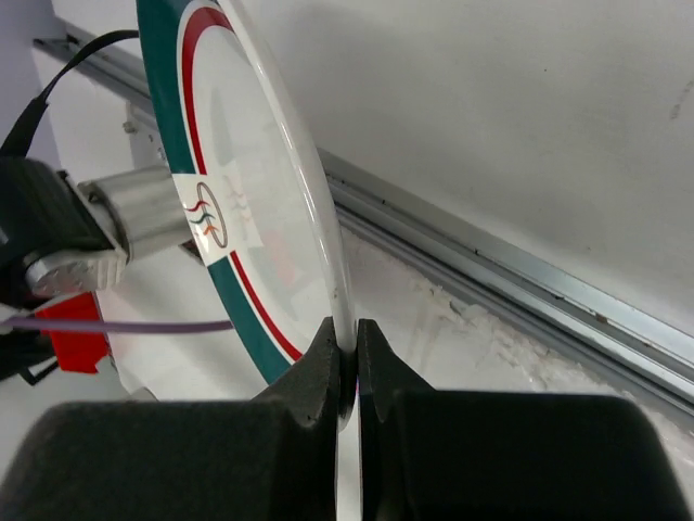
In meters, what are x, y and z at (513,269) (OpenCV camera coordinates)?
(0.078, 0.003, 0.207)

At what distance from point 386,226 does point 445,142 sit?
0.064 m

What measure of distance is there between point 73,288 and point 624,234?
30.6 cm

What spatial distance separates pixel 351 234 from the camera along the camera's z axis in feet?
0.866

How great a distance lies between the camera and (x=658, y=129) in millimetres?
149

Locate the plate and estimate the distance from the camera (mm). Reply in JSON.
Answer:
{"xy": [249, 206], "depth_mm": 206}

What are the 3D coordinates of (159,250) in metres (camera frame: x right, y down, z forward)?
(-0.148, -0.010, 0.327)

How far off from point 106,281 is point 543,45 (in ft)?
0.952

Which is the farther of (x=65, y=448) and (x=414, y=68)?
(x=414, y=68)

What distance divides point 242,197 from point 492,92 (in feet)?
0.406

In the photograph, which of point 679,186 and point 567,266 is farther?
point 567,266

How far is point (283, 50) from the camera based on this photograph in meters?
0.241

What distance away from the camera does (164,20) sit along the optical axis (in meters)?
0.188

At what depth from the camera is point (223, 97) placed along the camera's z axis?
0.617 feet

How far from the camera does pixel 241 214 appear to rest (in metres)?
0.215

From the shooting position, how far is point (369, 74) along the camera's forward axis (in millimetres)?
215

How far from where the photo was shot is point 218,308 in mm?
425

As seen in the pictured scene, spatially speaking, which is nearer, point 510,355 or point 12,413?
point 510,355
